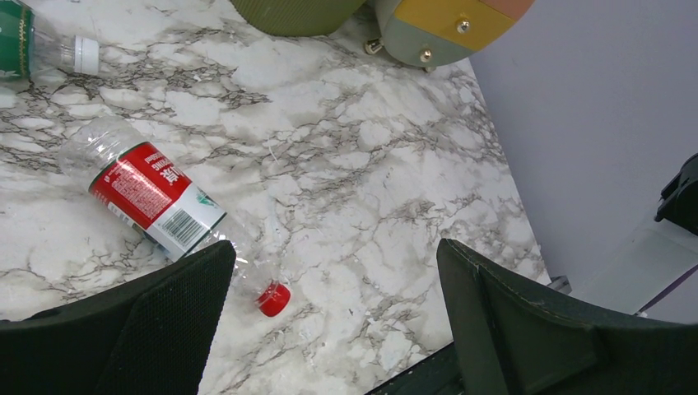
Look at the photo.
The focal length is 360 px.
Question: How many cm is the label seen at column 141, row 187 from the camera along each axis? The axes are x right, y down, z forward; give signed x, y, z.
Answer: (-16.8, -1.2, 28.3)

